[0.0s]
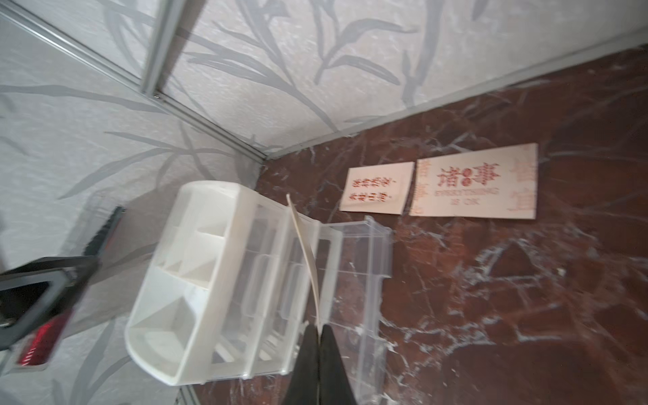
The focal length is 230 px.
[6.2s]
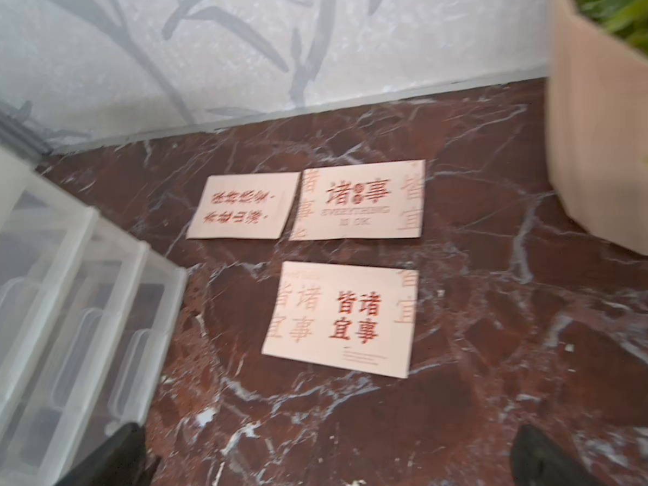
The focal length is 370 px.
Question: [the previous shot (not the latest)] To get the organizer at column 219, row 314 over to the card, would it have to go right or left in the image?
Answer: right

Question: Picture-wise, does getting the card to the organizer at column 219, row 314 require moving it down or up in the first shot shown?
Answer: down

